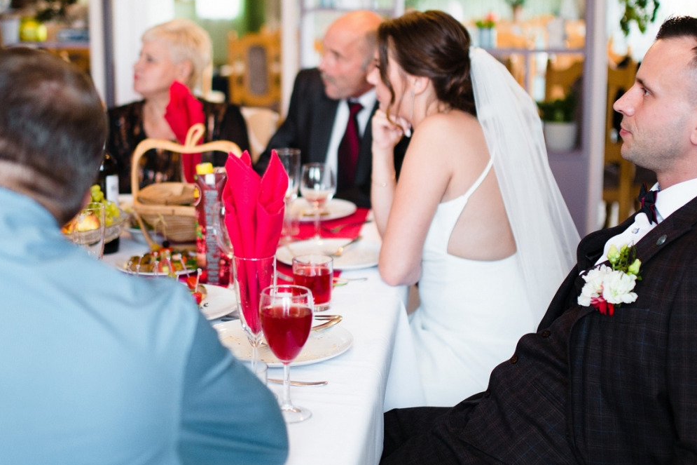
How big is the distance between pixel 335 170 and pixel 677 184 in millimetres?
2179

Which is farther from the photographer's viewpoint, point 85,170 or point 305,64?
point 305,64

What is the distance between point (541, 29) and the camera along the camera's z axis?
8.72m

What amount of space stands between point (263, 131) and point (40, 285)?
424 cm

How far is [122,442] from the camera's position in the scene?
3.25ft

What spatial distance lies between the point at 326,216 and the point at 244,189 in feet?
4.01

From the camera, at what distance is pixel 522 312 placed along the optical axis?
7.88 ft

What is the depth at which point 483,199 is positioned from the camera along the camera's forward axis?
235 centimetres

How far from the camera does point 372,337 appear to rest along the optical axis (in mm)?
1818

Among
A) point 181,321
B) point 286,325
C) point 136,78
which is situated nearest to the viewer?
point 181,321

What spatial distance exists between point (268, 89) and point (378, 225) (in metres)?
6.65

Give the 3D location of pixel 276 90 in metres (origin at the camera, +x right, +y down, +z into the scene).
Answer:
(-0.71, -1.40, 9.11)

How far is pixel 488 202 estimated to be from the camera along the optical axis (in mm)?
2355

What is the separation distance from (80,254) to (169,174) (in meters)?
2.50

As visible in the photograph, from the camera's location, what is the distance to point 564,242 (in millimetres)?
2550

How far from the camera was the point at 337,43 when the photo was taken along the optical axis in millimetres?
3642

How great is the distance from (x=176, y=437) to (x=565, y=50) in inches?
192

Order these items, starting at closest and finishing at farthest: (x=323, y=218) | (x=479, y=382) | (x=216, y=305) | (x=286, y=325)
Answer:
(x=286, y=325), (x=216, y=305), (x=479, y=382), (x=323, y=218)

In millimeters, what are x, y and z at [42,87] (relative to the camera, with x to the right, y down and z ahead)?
(-344, -163, 1021)

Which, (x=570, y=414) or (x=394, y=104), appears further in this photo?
(x=394, y=104)

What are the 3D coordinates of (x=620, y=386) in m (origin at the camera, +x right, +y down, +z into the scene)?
(0.43, 0.25, 1.54)

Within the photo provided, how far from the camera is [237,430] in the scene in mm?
1110
